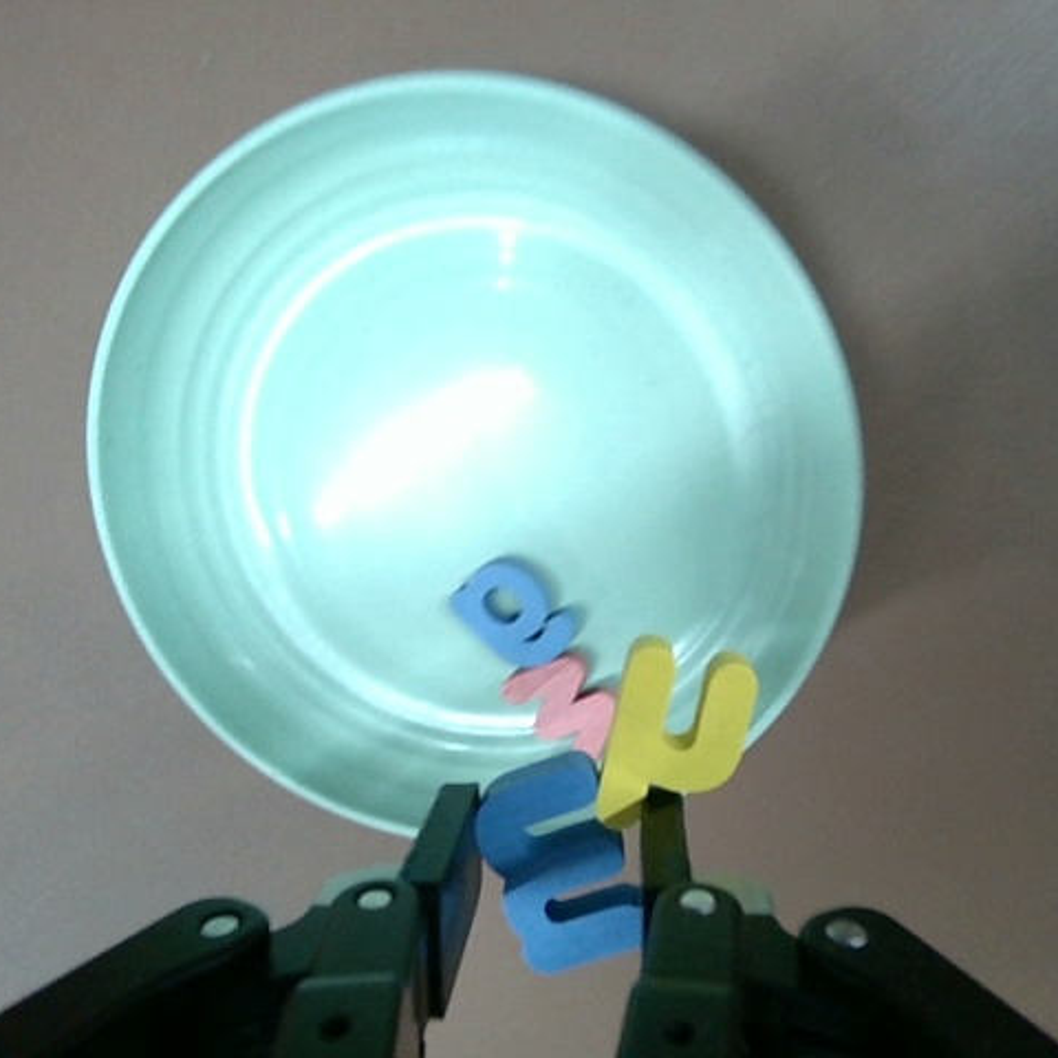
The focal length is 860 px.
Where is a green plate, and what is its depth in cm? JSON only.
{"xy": [384, 397], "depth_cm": 23.4}
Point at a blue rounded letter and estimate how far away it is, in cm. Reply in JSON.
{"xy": [499, 600], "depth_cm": 24.4}
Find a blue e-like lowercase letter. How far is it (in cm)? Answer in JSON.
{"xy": [560, 882], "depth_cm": 14.9}
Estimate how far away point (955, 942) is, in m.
0.27
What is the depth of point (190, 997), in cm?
9.9
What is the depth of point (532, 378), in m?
0.23
